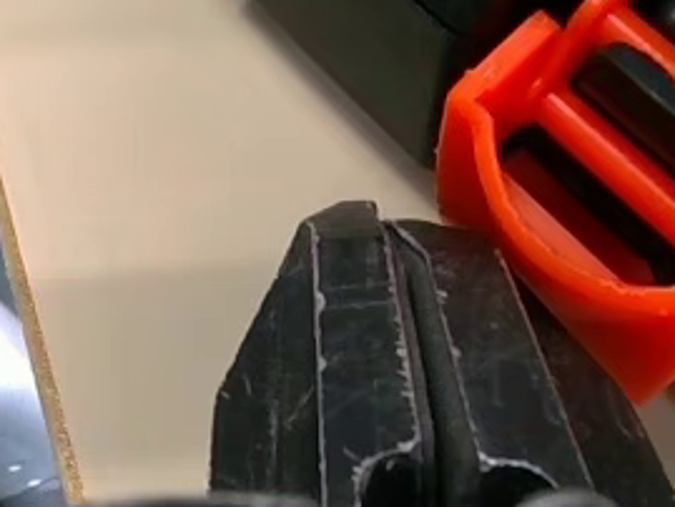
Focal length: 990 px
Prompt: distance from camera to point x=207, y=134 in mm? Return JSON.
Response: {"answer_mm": 128}

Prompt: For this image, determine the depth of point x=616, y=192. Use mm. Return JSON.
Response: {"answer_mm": 89}

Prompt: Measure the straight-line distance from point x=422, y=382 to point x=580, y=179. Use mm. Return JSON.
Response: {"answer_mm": 31}

